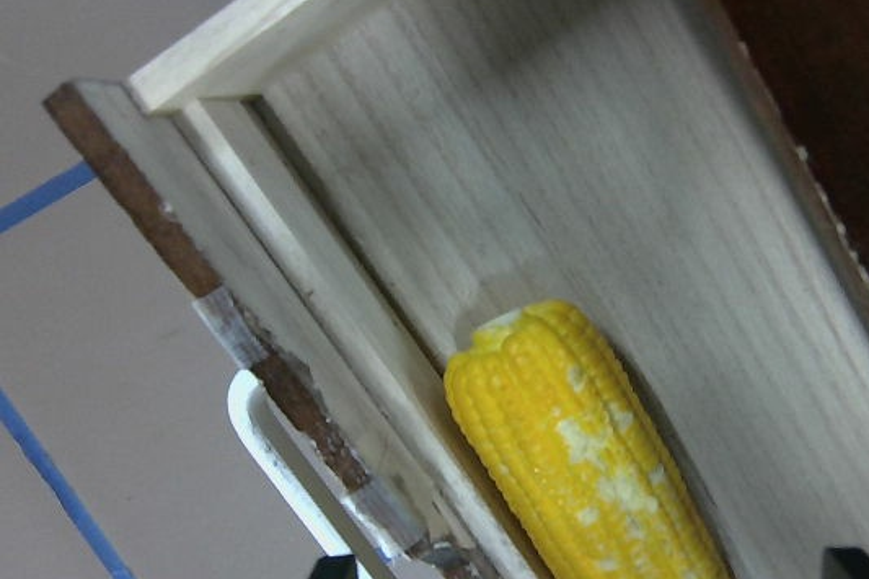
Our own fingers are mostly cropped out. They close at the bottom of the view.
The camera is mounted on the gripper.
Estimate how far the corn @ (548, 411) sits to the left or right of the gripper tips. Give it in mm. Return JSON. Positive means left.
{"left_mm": 7}
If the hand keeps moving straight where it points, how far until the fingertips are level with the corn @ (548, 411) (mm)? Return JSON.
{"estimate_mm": 48}
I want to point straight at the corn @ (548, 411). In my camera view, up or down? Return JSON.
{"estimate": "up"}
